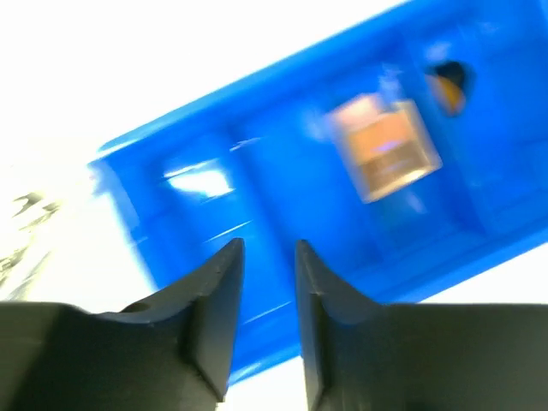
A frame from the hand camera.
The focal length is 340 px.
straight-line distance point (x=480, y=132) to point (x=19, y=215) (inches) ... 17.0
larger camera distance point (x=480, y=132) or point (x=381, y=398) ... point (x=480, y=132)
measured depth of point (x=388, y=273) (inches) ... 11.5
